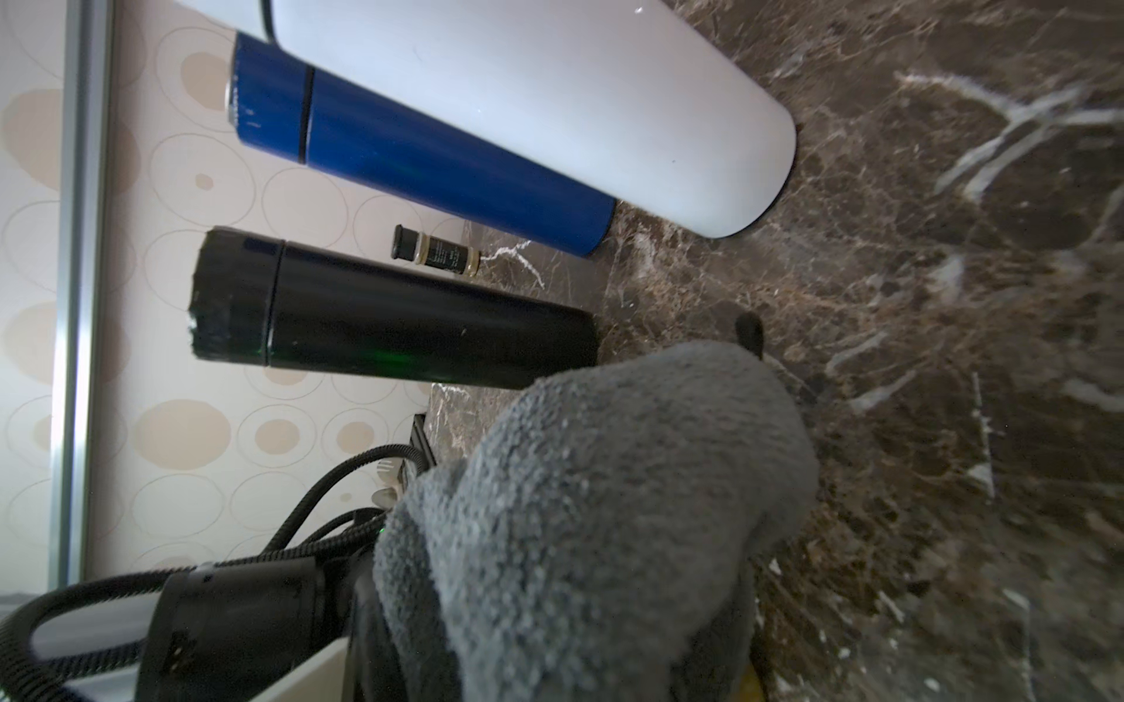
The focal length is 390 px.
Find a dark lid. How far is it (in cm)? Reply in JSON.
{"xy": [240, 259], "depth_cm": 18.2}
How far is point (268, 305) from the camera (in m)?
0.18
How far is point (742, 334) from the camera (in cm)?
19.0
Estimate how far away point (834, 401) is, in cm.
15.4
